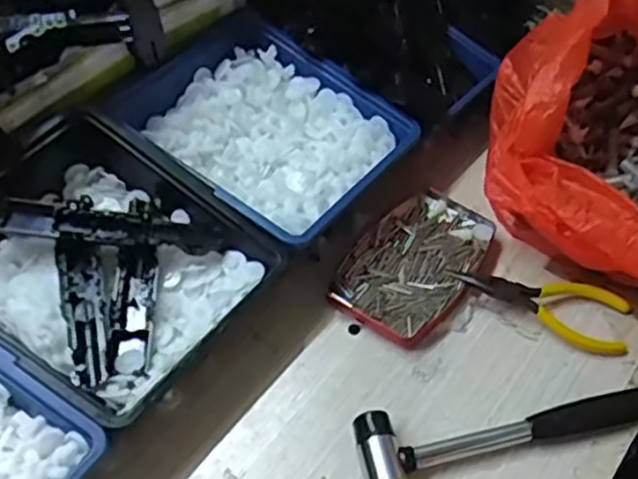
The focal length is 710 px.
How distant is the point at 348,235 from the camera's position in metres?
0.50

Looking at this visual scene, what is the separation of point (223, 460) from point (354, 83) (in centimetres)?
27.3

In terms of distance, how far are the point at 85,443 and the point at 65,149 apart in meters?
0.20

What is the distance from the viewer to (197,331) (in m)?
0.42

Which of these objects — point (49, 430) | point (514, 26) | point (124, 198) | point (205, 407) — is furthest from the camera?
point (514, 26)

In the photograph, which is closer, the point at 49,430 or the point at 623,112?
the point at 49,430

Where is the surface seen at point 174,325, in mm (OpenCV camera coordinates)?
(-83, 51, 429)

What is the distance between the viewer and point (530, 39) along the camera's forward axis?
1.657 feet

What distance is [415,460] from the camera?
392 mm

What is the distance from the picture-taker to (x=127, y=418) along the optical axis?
1.239 feet

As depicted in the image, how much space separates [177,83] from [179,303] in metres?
0.17

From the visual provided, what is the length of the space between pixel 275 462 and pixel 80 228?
17.8 centimetres

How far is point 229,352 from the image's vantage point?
453 mm

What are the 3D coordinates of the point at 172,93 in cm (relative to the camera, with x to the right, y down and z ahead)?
(-9.8, -9.9, 52.0)

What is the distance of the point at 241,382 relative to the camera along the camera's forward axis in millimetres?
442

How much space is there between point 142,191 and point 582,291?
0.980ft

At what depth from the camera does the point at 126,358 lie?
0.42 meters

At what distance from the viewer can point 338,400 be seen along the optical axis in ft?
1.42

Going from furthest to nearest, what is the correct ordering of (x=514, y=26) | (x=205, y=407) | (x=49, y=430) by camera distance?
(x=514, y=26) > (x=205, y=407) > (x=49, y=430)

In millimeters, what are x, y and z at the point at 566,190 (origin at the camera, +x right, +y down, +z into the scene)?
(162, -32, 450)

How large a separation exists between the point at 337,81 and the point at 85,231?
0.660 feet

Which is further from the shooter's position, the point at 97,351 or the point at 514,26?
the point at 514,26

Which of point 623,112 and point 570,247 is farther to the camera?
point 623,112
